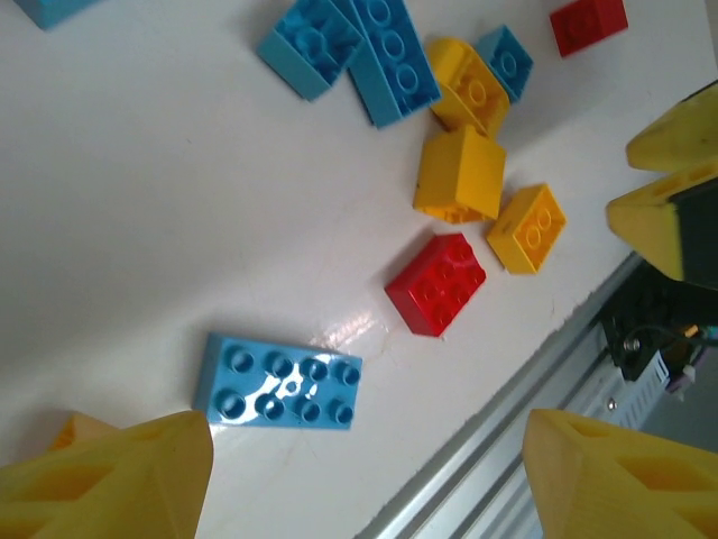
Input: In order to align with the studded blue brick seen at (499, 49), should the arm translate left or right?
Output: right
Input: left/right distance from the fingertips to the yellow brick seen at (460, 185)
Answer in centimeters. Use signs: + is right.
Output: 4.6
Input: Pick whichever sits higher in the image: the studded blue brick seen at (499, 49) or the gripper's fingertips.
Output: the studded blue brick seen at (499, 49)
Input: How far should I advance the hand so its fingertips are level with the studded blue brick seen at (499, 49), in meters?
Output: 0.215
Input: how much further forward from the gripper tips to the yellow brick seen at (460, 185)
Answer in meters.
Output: 0.141
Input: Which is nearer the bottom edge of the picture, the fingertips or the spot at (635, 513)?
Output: the spot at (635, 513)
